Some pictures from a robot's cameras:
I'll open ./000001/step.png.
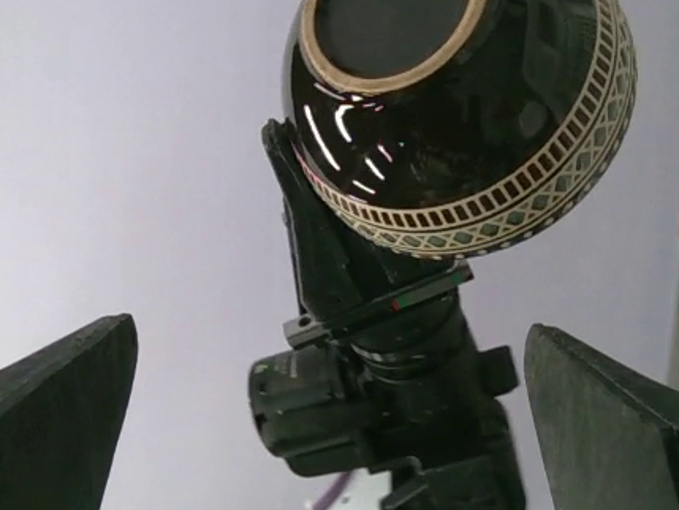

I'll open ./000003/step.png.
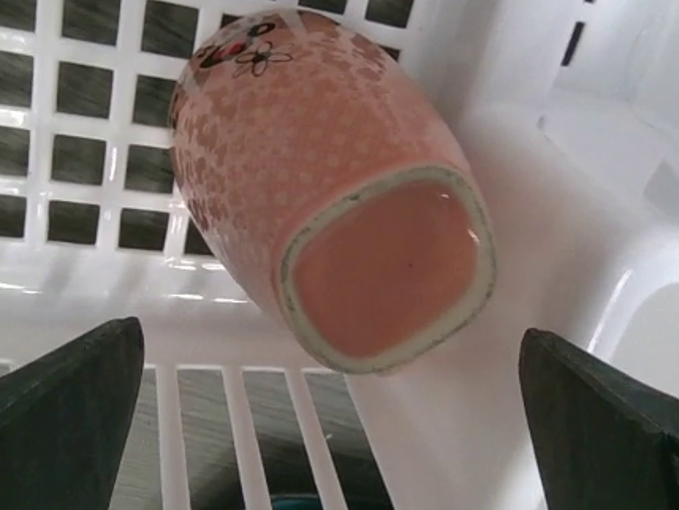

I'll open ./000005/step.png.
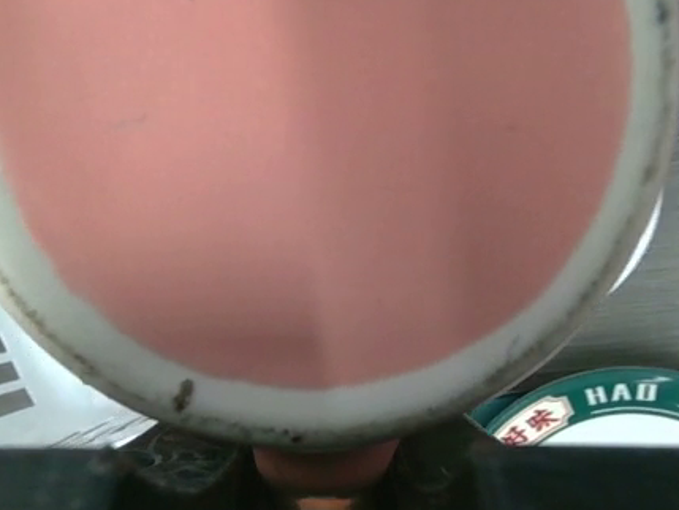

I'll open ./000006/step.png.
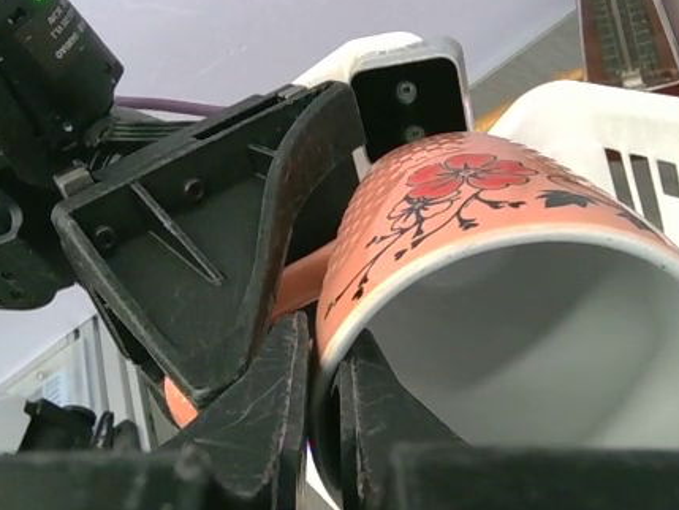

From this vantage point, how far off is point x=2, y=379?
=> 85.6 cm
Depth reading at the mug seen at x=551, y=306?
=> 16.6 cm
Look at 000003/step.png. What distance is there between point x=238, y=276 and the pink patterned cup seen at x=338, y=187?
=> 3.8 cm
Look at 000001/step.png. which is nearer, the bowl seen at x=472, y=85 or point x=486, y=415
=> The bowl seen at x=472, y=85
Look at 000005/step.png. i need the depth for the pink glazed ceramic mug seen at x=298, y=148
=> 6.9 cm
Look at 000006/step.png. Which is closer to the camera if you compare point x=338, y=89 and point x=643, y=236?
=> Point x=643, y=236
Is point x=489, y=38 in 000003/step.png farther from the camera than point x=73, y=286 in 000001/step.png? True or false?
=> False
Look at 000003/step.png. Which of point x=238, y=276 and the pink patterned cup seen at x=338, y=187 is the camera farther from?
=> Point x=238, y=276
